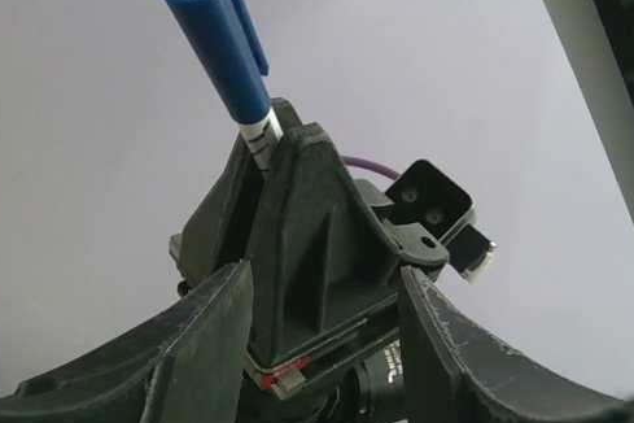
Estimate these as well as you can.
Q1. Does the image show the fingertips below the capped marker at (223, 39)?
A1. yes

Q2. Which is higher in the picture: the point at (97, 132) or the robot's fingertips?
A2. the point at (97, 132)

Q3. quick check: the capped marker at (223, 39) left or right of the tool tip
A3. left

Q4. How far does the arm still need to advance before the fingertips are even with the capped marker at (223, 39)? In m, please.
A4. 0.02

